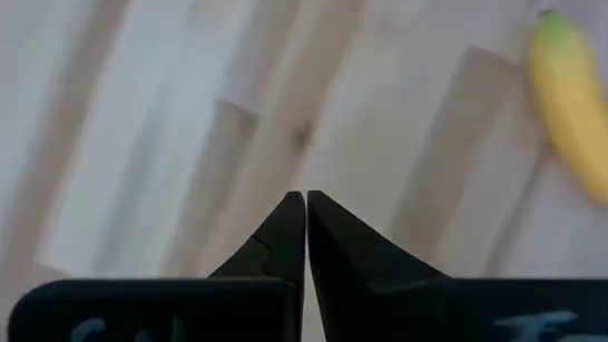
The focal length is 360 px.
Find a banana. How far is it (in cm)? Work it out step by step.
Position in the image: (579, 108)
Edge pixels: (542, 12), (605, 205)
Size in the image = sqrt((605 - 542)^2 + (205 - 12)^2) = 203 px
Physical size ≈ 15.9 cm
Depth = focal length * physical size / size in the image = 360 * 15.9 / 203 = 28.2 cm
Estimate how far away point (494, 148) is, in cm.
29.6
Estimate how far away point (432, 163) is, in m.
0.297
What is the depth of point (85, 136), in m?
0.294
